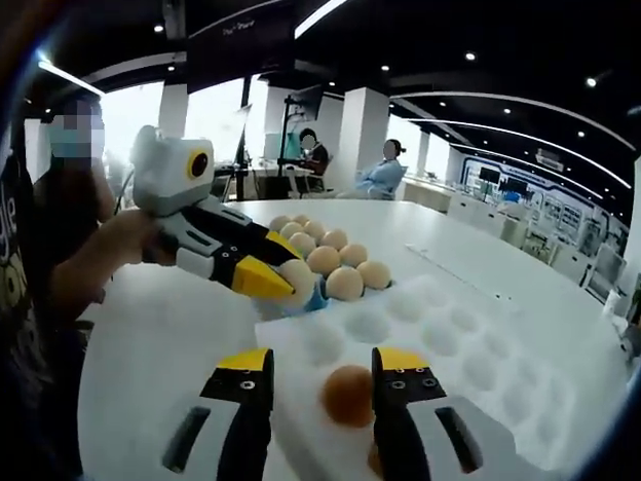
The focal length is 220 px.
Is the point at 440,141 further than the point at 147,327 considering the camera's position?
Yes

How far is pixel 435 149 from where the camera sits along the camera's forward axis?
594.3 centimetres

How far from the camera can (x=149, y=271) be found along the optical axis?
0.259m

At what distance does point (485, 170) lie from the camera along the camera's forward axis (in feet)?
13.941

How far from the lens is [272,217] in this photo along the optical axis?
1.864 ft

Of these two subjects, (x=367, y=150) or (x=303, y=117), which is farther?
(x=367, y=150)

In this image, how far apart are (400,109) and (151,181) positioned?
256.58 inches

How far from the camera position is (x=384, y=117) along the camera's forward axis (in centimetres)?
411.3

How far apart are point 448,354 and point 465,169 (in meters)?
8.149

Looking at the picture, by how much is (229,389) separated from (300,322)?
0.376ft

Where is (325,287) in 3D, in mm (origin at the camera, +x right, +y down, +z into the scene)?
(5, 52, 235)

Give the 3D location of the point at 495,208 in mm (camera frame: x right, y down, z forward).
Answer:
(2032, -399, 1892)

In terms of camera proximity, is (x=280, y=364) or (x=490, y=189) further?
(x=490, y=189)

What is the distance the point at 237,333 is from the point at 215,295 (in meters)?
0.073

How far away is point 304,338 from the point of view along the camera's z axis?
16.0 cm

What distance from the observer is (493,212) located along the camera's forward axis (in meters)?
1.891

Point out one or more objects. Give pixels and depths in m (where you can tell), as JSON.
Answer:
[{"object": "white tray", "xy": [442, 332], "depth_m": 0.175}, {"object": "brown egg", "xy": [347, 394], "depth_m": 0.101}, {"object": "blue egg tray", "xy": [314, 296]}]

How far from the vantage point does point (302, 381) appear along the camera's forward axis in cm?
12.2
